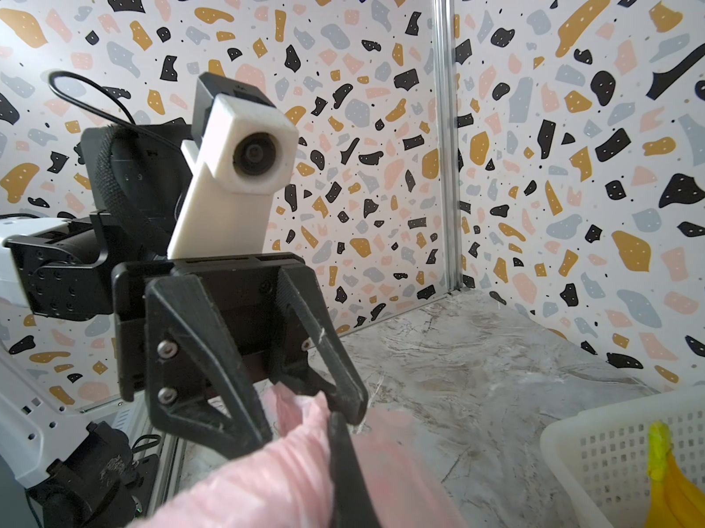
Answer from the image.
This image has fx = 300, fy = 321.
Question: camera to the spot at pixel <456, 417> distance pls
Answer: Maybe 18.4 in.

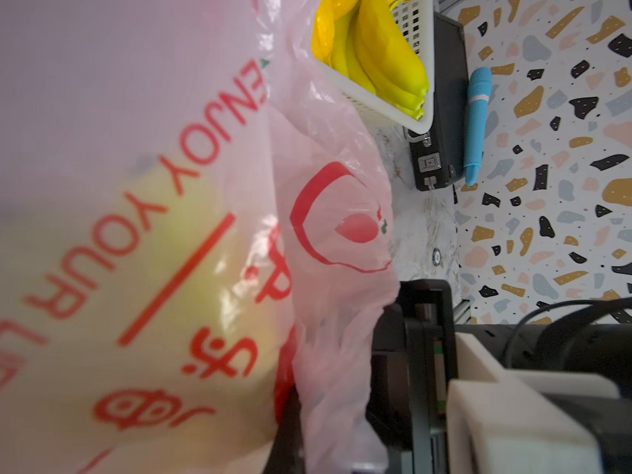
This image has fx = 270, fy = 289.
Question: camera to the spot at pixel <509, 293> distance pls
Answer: Maybe 28.0 in.

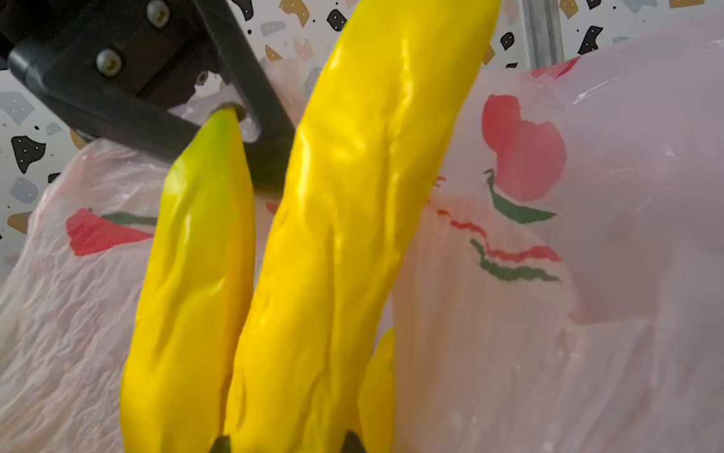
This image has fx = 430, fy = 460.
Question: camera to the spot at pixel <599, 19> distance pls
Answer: Maybe 23.2 in.

